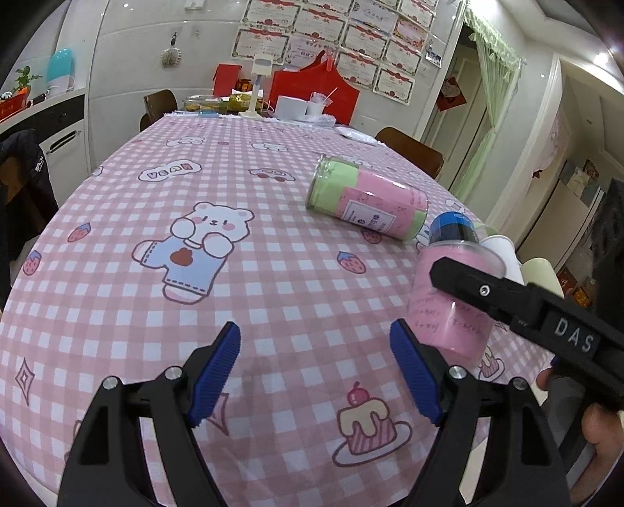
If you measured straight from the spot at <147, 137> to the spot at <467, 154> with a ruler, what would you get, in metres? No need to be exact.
I'd say 2.43 metres.

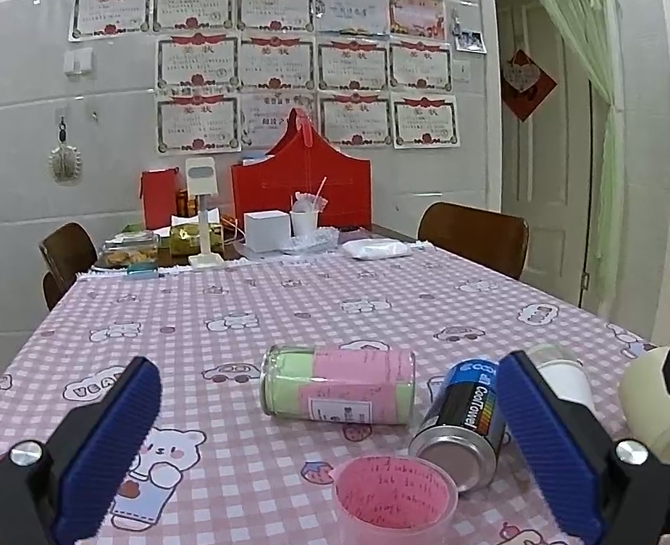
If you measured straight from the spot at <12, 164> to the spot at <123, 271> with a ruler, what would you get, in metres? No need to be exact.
I'd say 0.75 metres.

